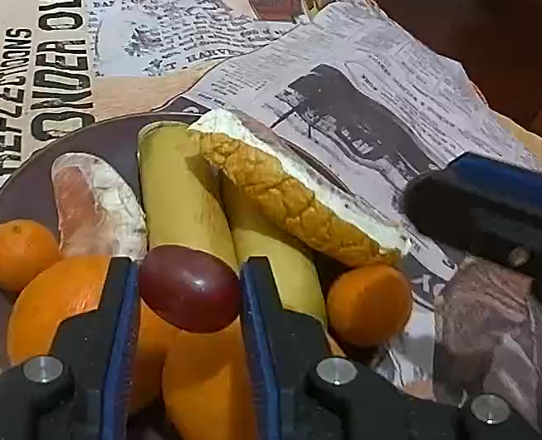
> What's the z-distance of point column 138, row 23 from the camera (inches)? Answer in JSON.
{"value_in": 16.5}
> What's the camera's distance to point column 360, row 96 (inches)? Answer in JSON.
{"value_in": 14.5}
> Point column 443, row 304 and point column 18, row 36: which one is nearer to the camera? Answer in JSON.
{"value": "point column 443, row 304"}
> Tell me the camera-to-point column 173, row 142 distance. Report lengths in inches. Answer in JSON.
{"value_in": 9.7}
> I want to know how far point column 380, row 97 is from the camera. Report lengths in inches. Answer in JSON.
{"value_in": 14.9}
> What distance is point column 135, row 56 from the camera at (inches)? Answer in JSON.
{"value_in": 14.9}
